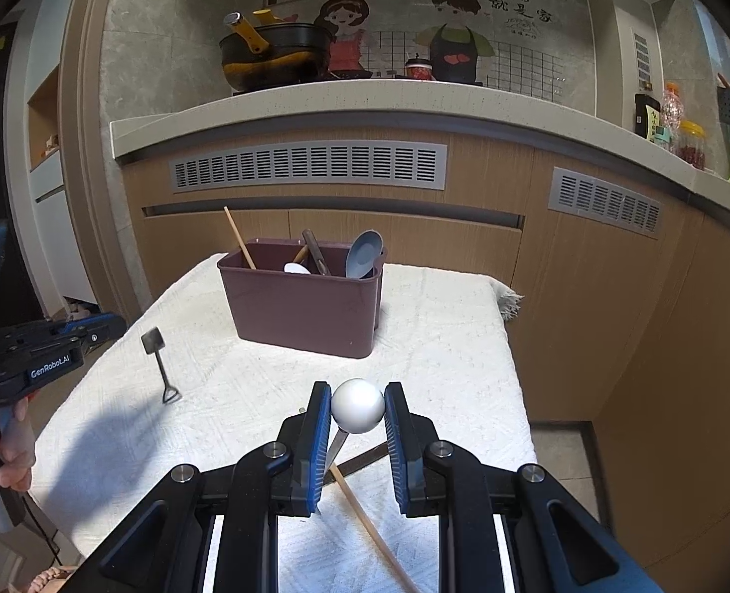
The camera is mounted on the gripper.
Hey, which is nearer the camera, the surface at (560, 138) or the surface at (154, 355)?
surface at (154, 355)
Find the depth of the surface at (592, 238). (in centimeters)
46.0
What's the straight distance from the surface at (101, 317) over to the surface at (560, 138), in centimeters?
64.9
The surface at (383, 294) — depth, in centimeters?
47.9
